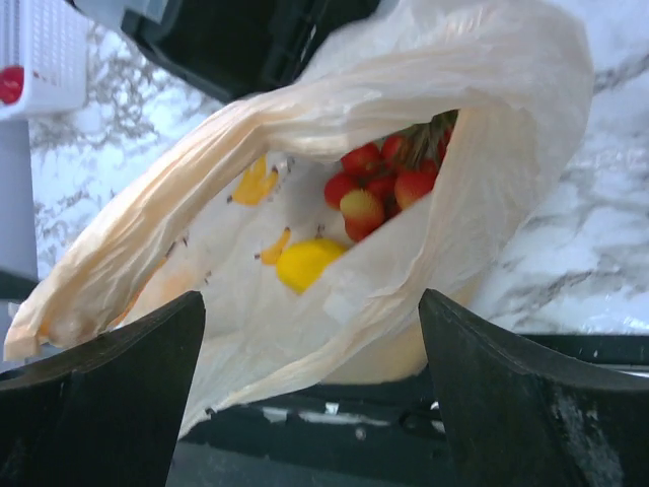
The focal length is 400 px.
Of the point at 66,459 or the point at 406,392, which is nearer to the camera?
the point at 66,459

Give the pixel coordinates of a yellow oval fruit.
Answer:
[304, 262]

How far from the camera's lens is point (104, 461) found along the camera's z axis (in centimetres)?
8.3

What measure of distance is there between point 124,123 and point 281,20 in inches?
16.23

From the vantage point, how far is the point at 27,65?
21.70 inches

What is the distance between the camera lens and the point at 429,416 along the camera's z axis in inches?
14.99

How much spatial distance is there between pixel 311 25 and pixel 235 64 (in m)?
0.07

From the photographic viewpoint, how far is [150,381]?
0.10 m

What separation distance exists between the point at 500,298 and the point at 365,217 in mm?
141

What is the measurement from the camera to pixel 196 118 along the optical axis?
1.755ft

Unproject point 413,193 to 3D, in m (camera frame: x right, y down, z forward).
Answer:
(0.068, -0.042, 0.317)

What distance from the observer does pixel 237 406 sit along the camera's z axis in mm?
503

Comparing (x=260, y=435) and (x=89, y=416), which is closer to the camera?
(x=89, y=416)

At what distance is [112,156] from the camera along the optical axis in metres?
0.63

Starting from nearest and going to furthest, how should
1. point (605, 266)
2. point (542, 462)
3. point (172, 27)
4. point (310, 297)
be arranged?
point (542, 462)
point (310, 297)
point (172, 27)
point (605, 266)

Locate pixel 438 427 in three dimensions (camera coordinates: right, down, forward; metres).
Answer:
(0.106, 0.173, 0.376)

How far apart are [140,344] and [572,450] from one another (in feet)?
0.30

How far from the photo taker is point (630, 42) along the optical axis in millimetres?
305
